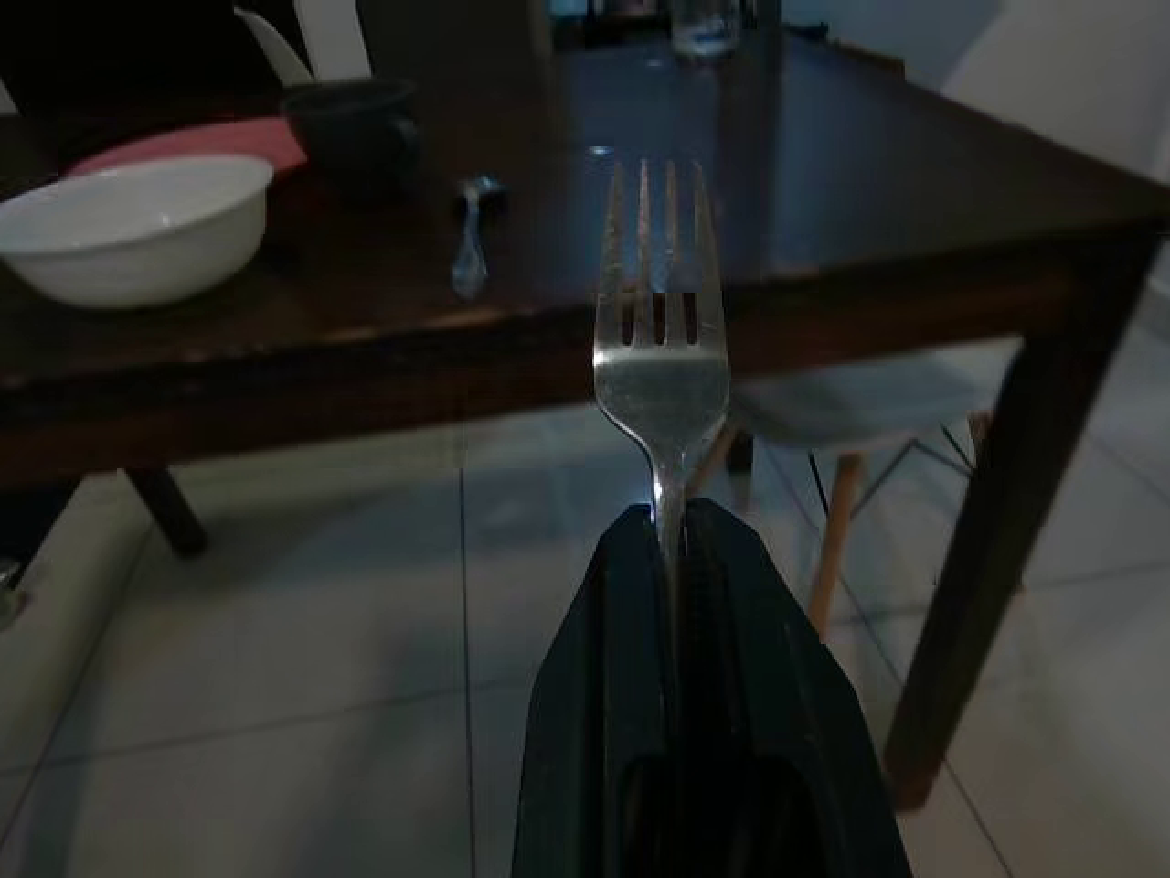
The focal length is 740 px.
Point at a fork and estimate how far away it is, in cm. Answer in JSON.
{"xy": [664, 392], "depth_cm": 11.8}
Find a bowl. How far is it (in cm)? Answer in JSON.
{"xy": [95, 255], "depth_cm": 34.8}
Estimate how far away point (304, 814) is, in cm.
85.0
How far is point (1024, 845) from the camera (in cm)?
76.8
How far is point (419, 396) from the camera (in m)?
0.38
